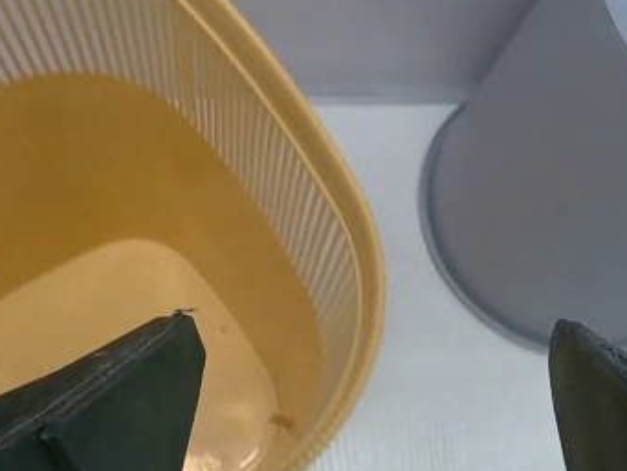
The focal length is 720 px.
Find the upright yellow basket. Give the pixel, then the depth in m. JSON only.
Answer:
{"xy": [266, 156], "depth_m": 0.288}

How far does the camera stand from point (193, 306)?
1.710ft

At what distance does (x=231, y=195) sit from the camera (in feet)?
1.195

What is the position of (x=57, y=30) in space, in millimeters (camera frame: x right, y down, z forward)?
(-109, -88, 323)

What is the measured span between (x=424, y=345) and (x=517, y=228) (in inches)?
5.00

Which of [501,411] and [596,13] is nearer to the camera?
[596,13]

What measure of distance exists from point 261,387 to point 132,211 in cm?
14.8

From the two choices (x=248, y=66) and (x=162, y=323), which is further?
(x=248, y=66)

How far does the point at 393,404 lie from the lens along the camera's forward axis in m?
0.509

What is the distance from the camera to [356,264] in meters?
0.238

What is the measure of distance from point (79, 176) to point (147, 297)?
4.47 inches

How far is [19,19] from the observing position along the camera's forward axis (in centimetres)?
31.6

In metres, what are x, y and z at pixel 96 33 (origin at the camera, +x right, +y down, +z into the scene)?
(-0.093, -0.087, 0.324)

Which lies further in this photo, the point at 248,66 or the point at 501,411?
the point at 501,411

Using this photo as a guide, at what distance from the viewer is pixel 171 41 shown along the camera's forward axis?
0.991 feet

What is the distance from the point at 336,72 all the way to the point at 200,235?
0.606ft

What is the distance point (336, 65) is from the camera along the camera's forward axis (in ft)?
1.849

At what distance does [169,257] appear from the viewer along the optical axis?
1.741 ft
